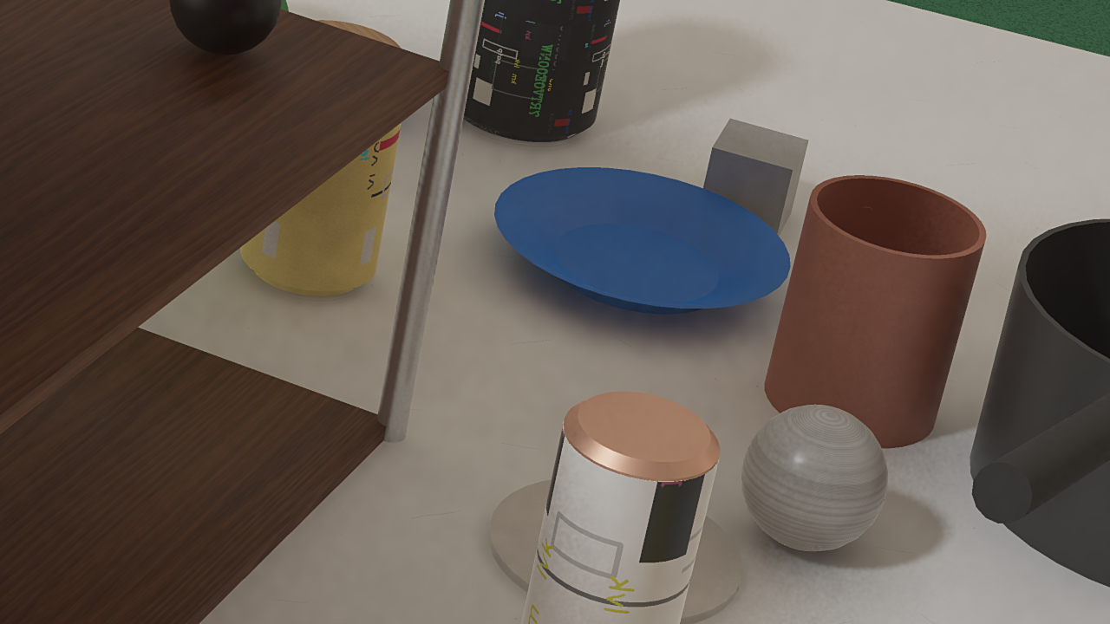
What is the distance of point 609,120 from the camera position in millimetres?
1527

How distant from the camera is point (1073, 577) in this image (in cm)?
120.1

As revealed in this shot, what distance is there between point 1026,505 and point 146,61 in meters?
0.358

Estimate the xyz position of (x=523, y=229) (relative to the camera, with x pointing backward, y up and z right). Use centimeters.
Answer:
(-136.5, 3.9, -1.5)

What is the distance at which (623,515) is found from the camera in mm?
958

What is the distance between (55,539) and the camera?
1.080 meters

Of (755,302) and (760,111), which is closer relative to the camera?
(755,302)

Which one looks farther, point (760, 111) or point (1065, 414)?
point (760, 111)

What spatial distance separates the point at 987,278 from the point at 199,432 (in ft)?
1.484

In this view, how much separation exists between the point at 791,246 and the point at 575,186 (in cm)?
11.1

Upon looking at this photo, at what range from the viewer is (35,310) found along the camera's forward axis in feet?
2.958

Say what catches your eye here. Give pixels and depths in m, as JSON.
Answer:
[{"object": "ball", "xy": [814, 477], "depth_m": 1.146}, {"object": "plate", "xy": [642, 239], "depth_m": 1.399}]

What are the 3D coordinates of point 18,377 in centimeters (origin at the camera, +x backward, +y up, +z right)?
(-86.5, -1.9, -15.8)

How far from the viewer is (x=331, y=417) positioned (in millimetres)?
1194

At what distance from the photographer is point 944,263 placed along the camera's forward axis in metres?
1.229

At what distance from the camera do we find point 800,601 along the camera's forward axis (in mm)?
1148

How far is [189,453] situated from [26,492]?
2.87 inches
